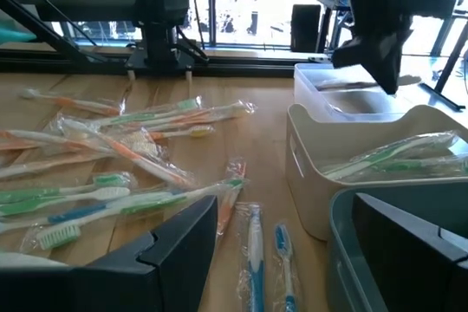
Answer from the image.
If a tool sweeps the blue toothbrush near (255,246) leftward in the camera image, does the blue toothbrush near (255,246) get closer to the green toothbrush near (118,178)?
yes
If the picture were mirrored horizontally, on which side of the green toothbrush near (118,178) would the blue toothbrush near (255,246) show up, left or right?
left
